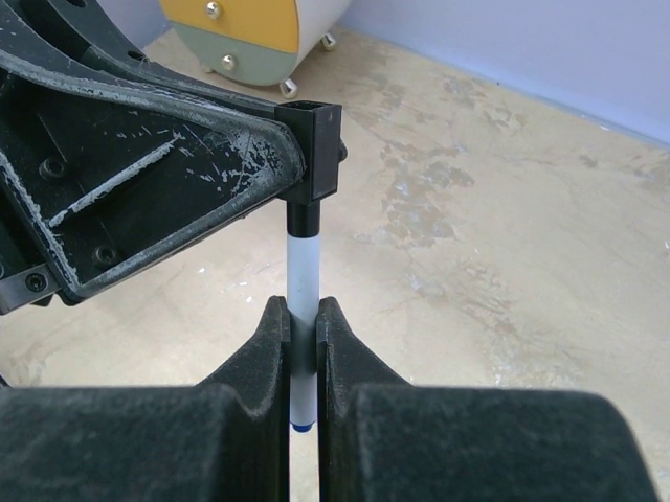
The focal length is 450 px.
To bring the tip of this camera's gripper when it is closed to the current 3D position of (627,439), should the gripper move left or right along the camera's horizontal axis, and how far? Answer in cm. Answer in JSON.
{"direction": "right", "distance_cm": 3.1}

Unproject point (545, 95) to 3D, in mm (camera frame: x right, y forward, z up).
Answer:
(299, 660, 221)

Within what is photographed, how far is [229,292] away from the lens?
0.51 meters

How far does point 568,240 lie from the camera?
1.723 feet

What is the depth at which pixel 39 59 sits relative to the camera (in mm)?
117

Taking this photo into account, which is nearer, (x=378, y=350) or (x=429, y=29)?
(x=378, y=350)

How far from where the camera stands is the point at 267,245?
0.54 meters

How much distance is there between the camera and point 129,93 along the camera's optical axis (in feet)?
0.37

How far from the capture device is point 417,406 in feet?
0.11

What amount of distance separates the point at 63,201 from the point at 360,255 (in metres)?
0.41

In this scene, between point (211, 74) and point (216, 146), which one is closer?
point (216, 146)

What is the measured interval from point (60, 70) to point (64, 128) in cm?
1.8

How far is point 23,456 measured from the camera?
0.099 ft

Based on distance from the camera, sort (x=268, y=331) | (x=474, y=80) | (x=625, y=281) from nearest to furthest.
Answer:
(x=268, y=331) → (x=625, y=281) → (x=474, y=80)

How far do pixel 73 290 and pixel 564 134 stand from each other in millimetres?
634

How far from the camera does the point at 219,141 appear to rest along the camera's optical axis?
0.361 ft

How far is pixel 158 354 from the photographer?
47.0 cm

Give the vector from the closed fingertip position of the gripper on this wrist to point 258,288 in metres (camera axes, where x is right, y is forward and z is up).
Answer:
(-0.078, 0.359, -0.024)

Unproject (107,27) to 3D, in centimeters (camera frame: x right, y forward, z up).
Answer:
(-7.8, 14.9, 7.6)

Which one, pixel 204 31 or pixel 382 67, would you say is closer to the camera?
pixel 204 31

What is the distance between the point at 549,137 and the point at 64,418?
0.67m

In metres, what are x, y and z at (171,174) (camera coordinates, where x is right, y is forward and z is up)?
(-0.044, 0.120, 0.021)

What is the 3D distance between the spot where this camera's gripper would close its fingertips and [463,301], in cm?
37.2

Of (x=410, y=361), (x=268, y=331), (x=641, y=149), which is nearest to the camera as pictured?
(x=268, y=331)

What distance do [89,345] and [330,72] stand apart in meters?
0.51

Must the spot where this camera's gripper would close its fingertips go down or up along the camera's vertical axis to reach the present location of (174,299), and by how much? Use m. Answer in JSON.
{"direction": "down", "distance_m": 0.038}

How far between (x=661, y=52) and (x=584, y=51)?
0.266 ft
